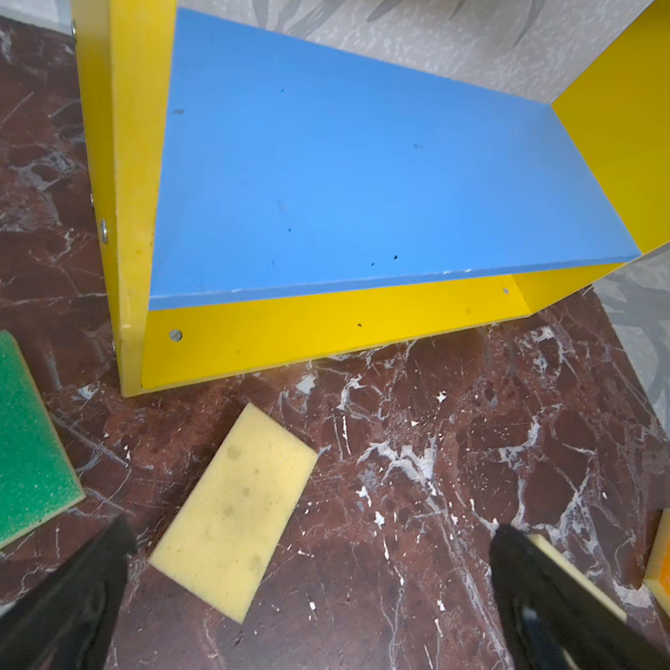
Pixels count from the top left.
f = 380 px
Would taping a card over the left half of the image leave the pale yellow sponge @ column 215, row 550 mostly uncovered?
no
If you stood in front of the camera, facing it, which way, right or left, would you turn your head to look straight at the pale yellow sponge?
right
